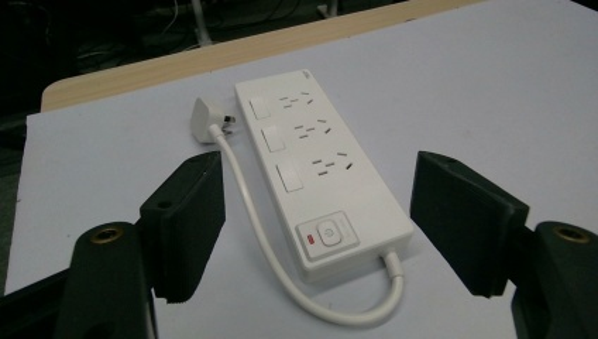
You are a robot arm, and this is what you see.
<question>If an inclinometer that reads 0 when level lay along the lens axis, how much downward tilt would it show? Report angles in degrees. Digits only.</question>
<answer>52</answer>
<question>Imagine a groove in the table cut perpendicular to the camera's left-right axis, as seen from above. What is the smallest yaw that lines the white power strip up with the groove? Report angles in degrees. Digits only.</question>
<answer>20</answer>
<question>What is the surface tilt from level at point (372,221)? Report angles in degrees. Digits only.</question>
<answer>1</answer>
